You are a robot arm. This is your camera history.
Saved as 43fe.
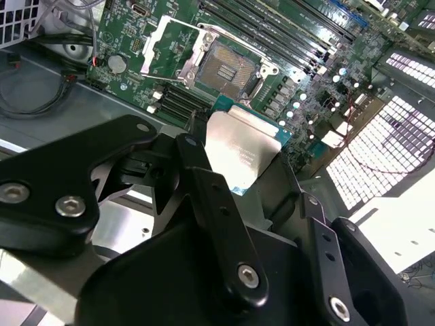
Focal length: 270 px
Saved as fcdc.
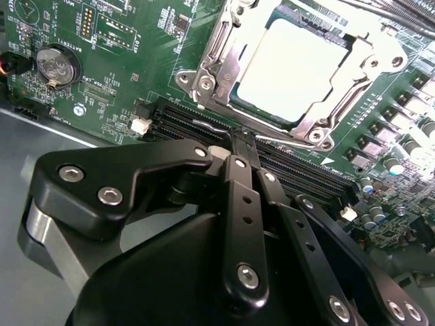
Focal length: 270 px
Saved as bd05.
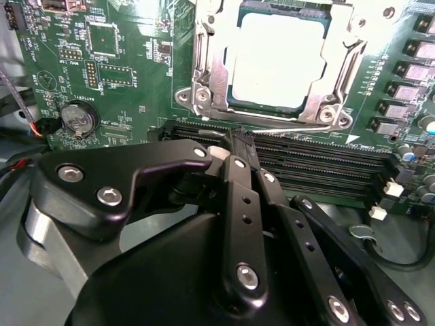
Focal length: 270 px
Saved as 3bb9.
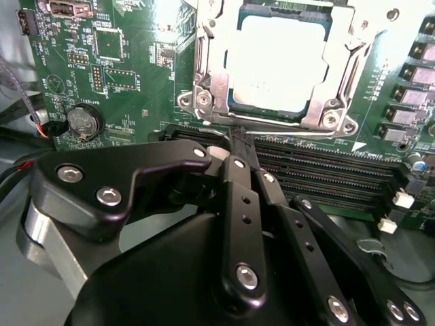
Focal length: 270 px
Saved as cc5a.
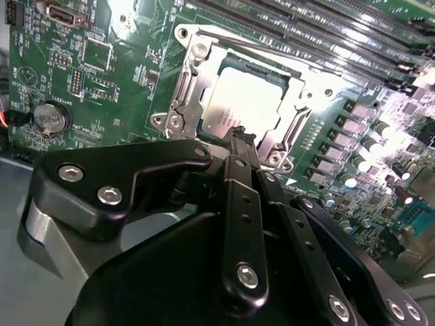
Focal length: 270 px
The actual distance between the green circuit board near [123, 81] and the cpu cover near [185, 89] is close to 4.0 cm.
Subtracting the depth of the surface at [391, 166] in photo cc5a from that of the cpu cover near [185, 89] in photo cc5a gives -2.5 cm.
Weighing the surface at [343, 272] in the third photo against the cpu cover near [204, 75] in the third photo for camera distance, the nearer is the surface at [343, 272] in the third photo.
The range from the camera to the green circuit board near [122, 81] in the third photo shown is 15.7 cm.
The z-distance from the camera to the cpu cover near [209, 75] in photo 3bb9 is 14.2 cm.
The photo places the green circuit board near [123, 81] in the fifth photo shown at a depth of 16.7 cm.
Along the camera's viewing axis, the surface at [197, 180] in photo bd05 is 10.7 cm out.
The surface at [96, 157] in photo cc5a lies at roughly 8.3 cm from the camera.
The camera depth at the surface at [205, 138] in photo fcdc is 16.5 cm.
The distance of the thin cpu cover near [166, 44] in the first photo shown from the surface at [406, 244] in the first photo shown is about 55.9 cm.
